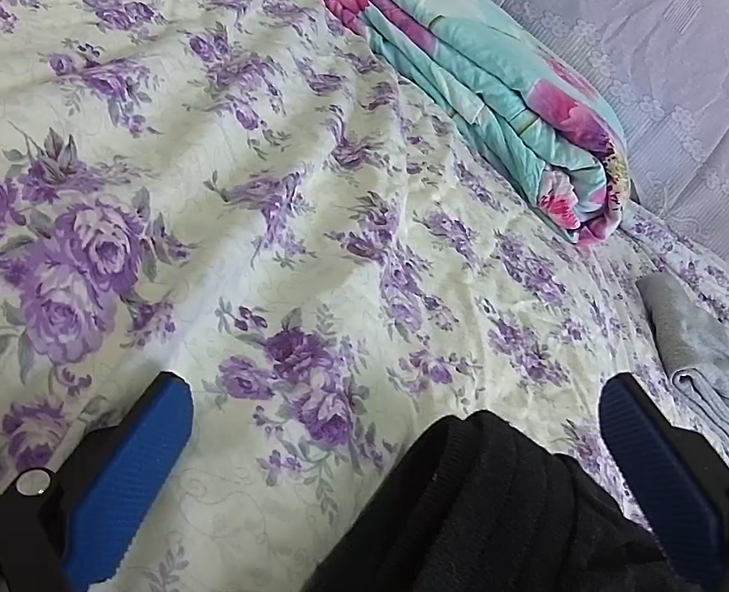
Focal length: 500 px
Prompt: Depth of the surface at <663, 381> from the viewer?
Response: It's 0.456 m away.

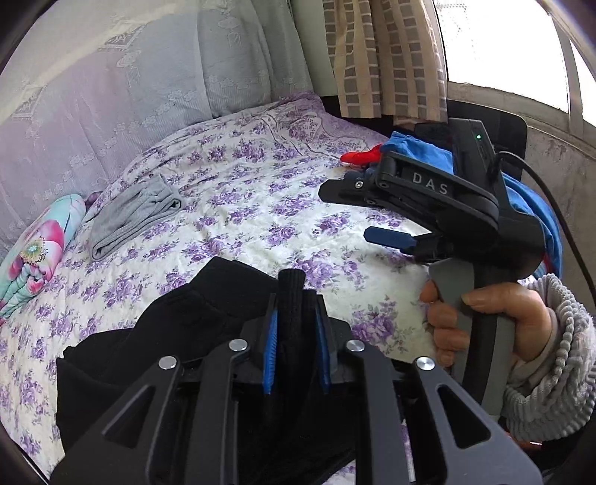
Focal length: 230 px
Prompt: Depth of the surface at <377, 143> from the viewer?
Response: It's 0.612 m away.

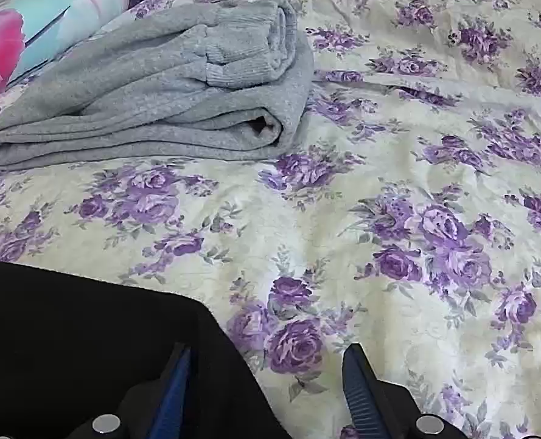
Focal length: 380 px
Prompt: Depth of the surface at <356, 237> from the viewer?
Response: It's 0.167 m away.

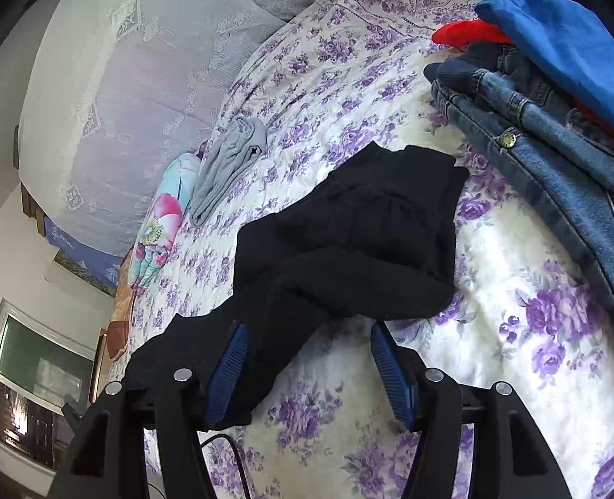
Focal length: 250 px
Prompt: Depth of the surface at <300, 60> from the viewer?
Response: It's 0.472 m away.

